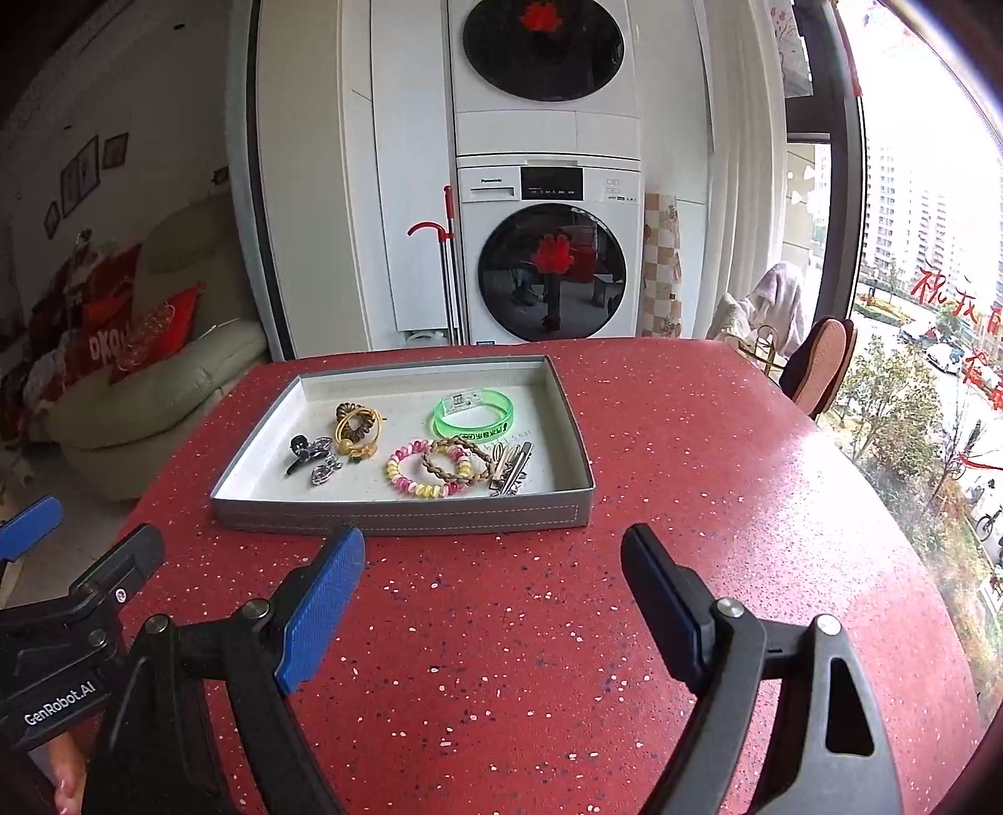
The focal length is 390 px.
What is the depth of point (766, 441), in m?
0.32
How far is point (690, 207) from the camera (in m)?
1.16
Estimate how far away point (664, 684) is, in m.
0.16
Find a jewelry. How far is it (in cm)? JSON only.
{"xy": [444, 488], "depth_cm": 28.5}
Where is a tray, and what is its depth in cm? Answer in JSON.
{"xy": [534, 386], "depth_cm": 42.4}
